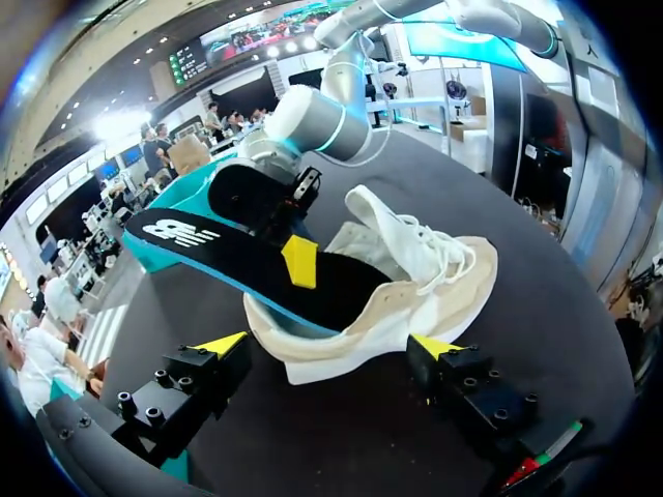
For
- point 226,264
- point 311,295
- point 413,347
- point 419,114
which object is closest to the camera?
point 413,347

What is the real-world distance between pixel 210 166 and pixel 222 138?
3378mm

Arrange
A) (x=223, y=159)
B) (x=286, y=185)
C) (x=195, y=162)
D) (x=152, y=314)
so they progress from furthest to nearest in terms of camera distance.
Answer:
(x=195, y=162) → (x=223, y=159) → (x=152, y=314) → (x=286, y=185)

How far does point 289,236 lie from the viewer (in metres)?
0.22

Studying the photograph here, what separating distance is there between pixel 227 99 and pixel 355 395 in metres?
7.27

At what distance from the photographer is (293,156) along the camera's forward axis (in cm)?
30.3

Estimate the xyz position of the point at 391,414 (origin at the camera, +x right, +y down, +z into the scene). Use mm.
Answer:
(60, 156, 164)

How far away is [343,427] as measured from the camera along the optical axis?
165 millimetres

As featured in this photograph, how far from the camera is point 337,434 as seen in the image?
6.30 inches

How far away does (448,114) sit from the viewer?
1124mm

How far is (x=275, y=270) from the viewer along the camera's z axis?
0.16 meters

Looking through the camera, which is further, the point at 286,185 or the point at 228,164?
the point at 286,185

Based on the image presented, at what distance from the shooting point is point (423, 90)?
10.774 feet

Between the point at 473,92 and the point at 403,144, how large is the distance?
113.53 inches

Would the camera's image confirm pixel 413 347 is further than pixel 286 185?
No

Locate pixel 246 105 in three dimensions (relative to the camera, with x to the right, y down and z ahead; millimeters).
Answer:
(-2442, -4370, 5010)

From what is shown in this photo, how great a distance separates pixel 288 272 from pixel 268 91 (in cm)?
690.8

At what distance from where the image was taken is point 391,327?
17.3 centimetres

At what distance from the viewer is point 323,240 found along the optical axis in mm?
387

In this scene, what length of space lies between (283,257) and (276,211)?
64 millimetres

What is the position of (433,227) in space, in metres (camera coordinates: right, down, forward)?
(0.179, -0.046, 0.345)

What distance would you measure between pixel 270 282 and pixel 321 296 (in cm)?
4.4
